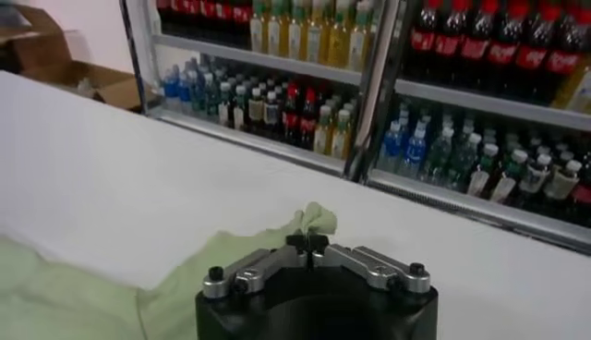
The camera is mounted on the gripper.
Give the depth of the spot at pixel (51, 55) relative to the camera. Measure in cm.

around 229.9 centimeters

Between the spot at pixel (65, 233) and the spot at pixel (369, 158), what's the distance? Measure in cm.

around 93.3 centimeters

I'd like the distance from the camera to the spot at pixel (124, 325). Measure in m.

around 0.217 meters

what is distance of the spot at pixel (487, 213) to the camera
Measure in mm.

around 977 millimeters

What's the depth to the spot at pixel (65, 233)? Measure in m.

around 0.277 meters

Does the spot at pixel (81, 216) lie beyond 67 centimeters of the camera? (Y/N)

N

